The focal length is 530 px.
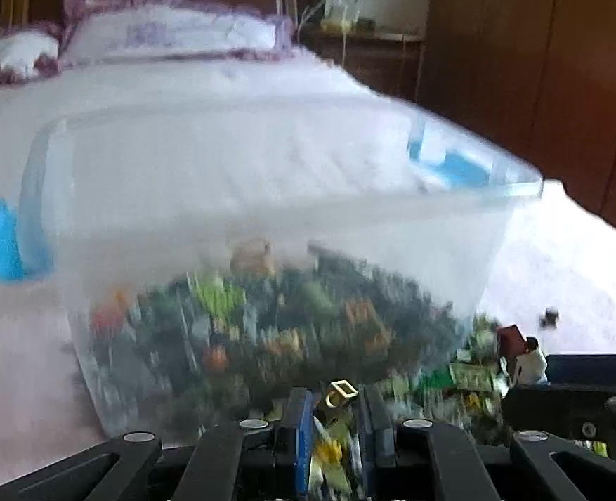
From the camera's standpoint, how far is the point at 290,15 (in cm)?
177.5

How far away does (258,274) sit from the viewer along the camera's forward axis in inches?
9.27

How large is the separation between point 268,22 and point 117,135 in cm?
153.4

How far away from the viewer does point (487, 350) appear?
338 mm

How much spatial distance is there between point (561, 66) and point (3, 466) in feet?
5.38

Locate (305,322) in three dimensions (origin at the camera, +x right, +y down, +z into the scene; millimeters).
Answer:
(-2, 36, 264)

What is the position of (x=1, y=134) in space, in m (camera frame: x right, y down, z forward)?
(-0.530, -0.203, 0.779)

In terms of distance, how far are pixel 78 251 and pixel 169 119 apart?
0.18 metres

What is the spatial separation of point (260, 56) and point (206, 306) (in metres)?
1.31

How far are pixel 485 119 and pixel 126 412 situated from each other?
1.76 meters

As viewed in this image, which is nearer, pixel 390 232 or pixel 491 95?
pixel 390 232

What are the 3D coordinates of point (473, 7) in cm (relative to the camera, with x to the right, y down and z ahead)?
(60.5, -91.9, 175.2)

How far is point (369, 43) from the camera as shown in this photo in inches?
67.23

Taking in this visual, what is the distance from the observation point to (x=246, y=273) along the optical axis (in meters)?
0.23

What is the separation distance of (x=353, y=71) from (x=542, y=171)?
0.71 metres

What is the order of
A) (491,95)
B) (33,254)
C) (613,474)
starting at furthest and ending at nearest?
(491,95) > (33,254) > (613,474)

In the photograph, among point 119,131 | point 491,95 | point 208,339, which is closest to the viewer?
point 208,339

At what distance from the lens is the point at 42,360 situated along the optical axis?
0.32 m

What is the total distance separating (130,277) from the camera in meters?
0.21

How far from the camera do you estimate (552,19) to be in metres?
1.40

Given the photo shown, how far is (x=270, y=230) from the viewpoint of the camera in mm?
216

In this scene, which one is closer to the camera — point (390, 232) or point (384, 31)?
point (390, 232)

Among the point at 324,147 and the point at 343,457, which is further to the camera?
the point at 324,147
